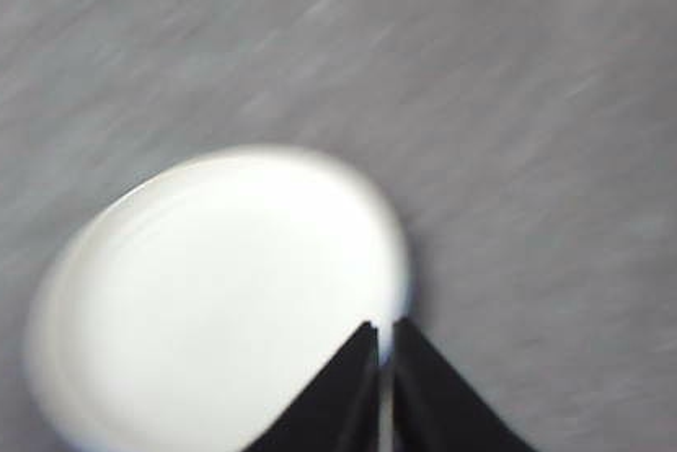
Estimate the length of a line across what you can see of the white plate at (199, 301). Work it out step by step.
Real size: about 23.8 cm
Edge pixels: (46, 415), (378, 193)
Size in the image = sqrt((378 - 46)^2 + (415 - 193)^2) = 399 px
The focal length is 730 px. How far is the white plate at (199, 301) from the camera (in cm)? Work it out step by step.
Depth = focal length * real size / size in the image = 730 * 23.8 / 399 = 43.5 cm
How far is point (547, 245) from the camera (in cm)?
45.2
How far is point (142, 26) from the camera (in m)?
0.686
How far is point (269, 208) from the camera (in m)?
0.490
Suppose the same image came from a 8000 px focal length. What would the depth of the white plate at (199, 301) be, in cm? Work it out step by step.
Depth = focal length * real size / size in the image = 8000 * 23.8 / 399 = 477.2 cm
